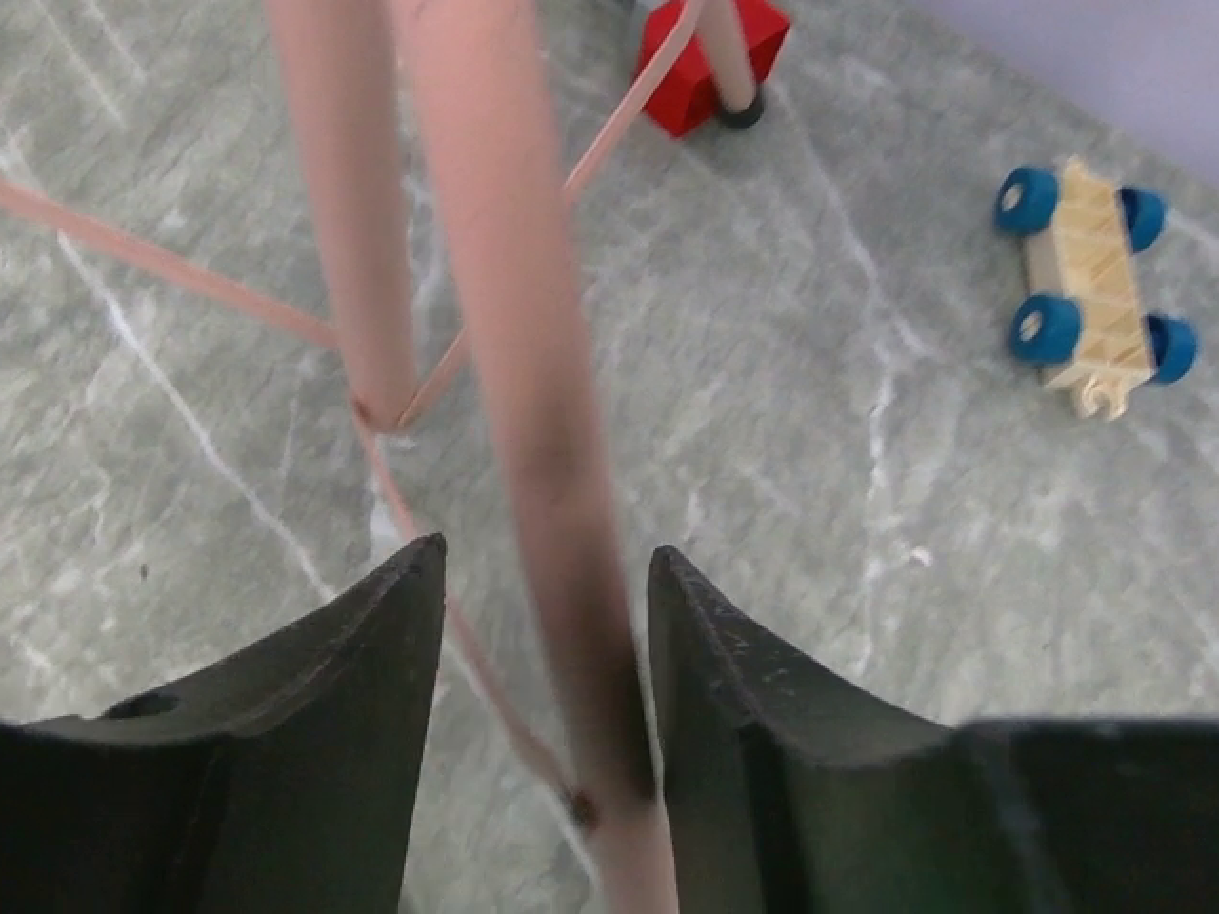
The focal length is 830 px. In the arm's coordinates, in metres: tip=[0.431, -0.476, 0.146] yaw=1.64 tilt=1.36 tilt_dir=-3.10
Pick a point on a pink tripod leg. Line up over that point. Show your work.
Pink tripod leg: pixel (471, 42)
Spot straight below the gripper: (505, 689)
Gap right in the image ~ -0.016 m
Gap up in the image ~ 0.012 m
Image right, in the arm's axes = (cos(yaw), sin(yaw)) = (cos(1.64), sin(1.64)) = (-0.069, 0.998)
Image up, in the arm's axes = (-sin(yaw), cos(yaw)) = (-0.998, -0.069)
Move = gap right * image right + gap up * image up = -0.016 * (-0.069, 0.998) + 0.012 * (-0.998, -0.069) = (-0.011, -0.017) m
Target = tip + move = (0.431, -0.476) + (-0.011, -0.017) = (0.420, -0.493) m
Distance to move = sqrt((-0.011)**2 + (-0.017)**2) = 0.02025 m
Lined up to begin with (within 0.02 m)? 0.02025 >= 0.02, so no
